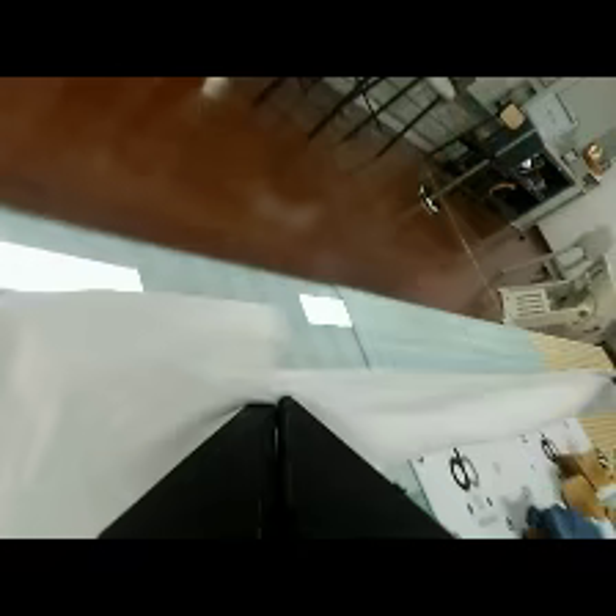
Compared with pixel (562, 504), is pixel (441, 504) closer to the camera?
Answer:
Yes
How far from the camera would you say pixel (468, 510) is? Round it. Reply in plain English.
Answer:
About 45 inches from the camera.
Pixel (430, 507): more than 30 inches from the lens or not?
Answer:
Yes
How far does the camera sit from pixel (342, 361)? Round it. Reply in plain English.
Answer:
Looks like 43 inches.
